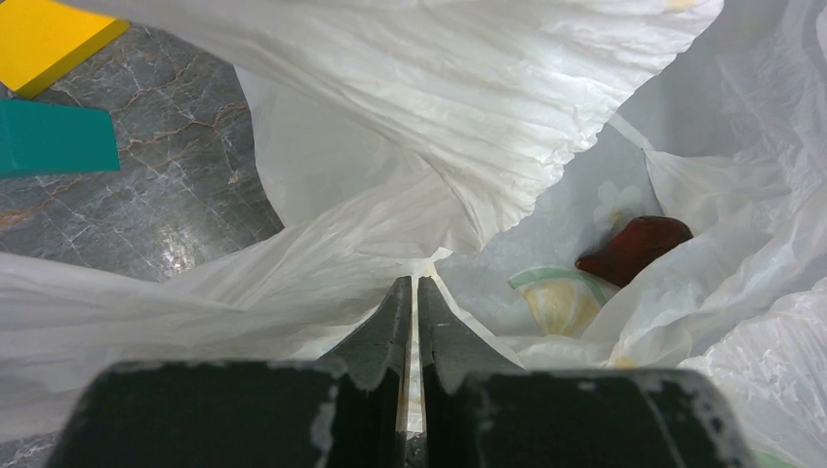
<question>What should the robot do to move the dark red fruit seen at (x=652, y=234) to where the teal block seen at (x=56, y=136) is? Give the distances along the camera's left/right, up/down and forward/back.</question>
<answer>277 mm to the left, 37 mm up, 89 mm back.</answer>
<question>In the wrist camera image, does the plastic bag seen at (x=475, y=88) need to be moved right or left to be at the dark red fruit seen at (x=652, y=234)?</question>
<answer>Right.</answer>
<question>Image question: is the plastic bag seen at (x=475, y=88) up or down from the dark red fruit seen at (x=652, y=234)?</question>
<answer>Up.</answer>
<question>The plastic bag seen at (x=475, y=88) is staying where it is; to get the teal block seen at (x=56, y=136) there, must it go farther from the camera or closer to it?</question>
<answer>Closer.</answer>
